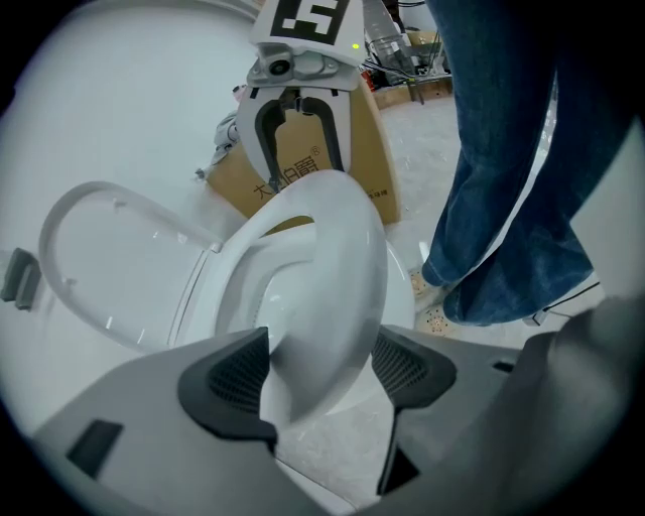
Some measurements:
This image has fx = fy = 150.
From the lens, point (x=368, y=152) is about 457mm away.
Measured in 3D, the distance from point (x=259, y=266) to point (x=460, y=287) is 560mm.
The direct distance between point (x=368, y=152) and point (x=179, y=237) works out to 679mm.
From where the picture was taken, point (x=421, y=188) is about 708mm away.
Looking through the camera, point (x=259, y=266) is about 384mm away.
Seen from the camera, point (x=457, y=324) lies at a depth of 356mm.
